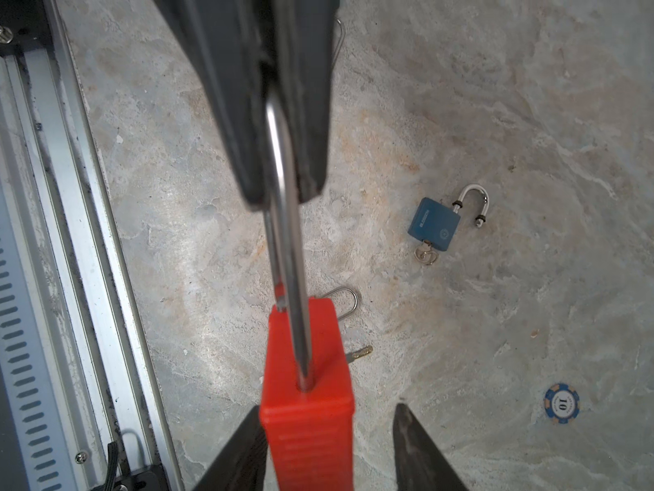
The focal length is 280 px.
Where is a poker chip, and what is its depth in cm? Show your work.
Pixel: (562, 399)
Endpoints: (552, 417), (572, 387)
Size in the image = sqrt((572 - 552)^2 + (417 - 387)^2) = 36 px
Actual size ≈ 3.9 cm
Depth = focal length * actual size / size in the image = 280 * 3.9 / 36 = 30.3 cm
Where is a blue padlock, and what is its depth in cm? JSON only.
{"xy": [436, 220], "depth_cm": 29.1}
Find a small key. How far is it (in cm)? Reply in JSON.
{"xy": [363, 352], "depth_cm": 29.5}
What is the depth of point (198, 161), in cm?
29.3
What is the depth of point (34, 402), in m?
0.27
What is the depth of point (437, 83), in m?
0.32
